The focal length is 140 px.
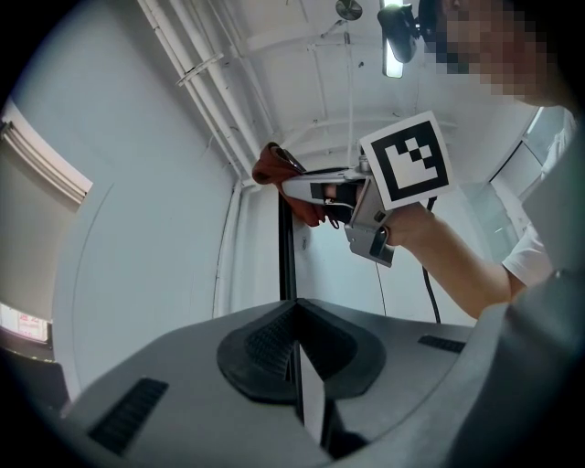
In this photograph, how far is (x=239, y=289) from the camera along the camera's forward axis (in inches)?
53.80

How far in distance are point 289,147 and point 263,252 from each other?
64.78 inches

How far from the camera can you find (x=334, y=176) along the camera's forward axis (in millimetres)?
141

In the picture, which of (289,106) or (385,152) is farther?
(289,106)

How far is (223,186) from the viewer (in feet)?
4.732

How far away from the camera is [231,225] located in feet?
4.681

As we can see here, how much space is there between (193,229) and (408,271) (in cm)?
211.7

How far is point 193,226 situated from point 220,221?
353 millimetres

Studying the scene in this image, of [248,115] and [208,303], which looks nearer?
[208,303]

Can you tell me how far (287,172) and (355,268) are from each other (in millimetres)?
1271

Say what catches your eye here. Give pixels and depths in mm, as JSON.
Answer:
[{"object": "cloth", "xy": [271, 166], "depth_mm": 181}]

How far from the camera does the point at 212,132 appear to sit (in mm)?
1080

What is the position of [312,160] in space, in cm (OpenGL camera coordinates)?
(31.6, 125.9, -223.2)

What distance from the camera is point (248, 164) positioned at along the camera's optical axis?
4.890 ft

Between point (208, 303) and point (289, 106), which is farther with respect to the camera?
point (289, 106)

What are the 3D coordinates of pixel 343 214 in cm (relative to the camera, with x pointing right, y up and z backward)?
(7.1, 2.6, -19.1)

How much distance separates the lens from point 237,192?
159.8 centimetres

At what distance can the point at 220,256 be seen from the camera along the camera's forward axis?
124.5 centimetres
